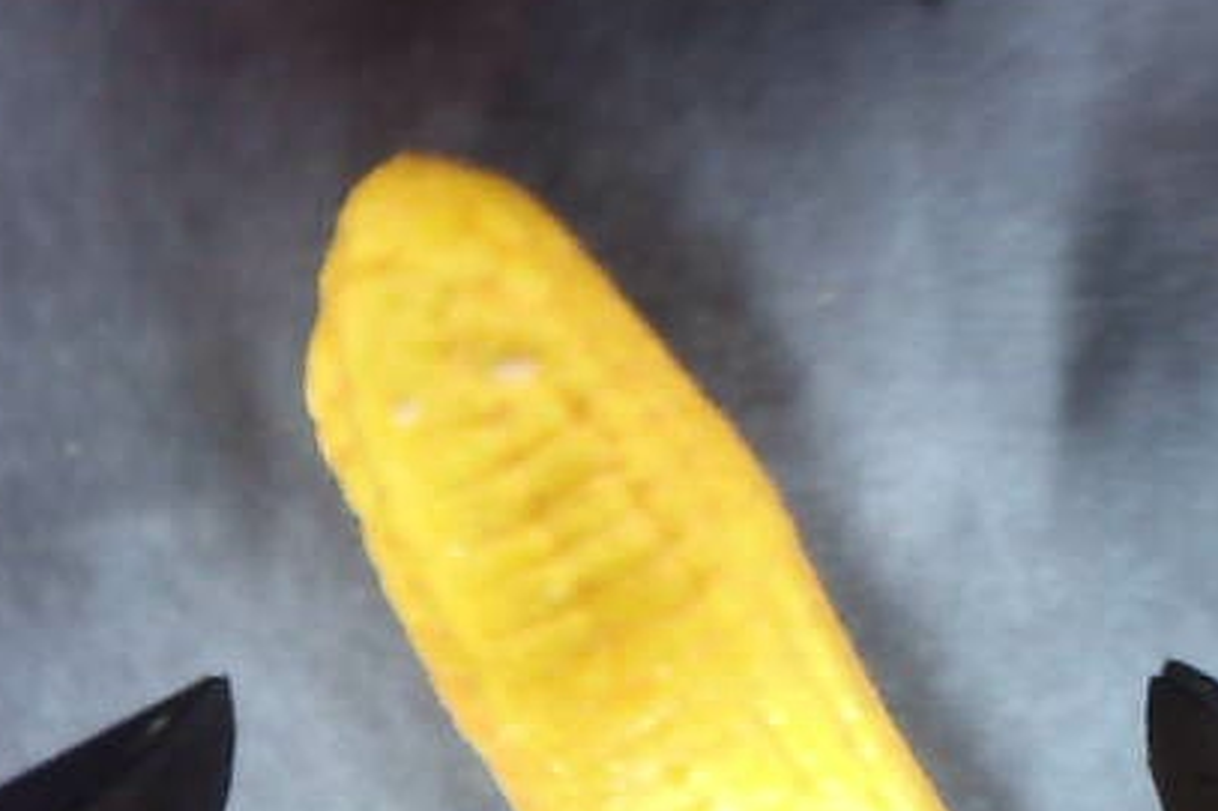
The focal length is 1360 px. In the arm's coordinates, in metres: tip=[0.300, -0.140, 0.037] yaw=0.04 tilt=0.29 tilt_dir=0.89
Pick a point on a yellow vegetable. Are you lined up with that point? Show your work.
Yellow vegetable: at (677, 734)
Going straight down, the gripper lands at: (695, 713)
Gap right in the image ≈ -0.004 m
Gap up in the image ≈ 0.001 m
Image right, in the arm's axes = (cos(yaw), sin(yaw)) = (cos(0.04), sin(0.04)) = (0.999, 0.040)
Image up, in the arm's axes = (-sin(yaw), cos(yaw)) = (-0.040, 0.999)
Move = gap right × image right + gap up × image up = -0.004 × (0.999, 0.040) + 0.001 × (-0.040, 0.999) = (-0.004, 0.001) m
Target = tip + move = (0.300, -0.140) + (-0.004, 0.001) = (0.296, -0.139) m
Distance to move = √((-0.004)² + 0.001²) = 0.004 m
Lined up (within 0.02 m)? 0.004 < 0.02, so yes
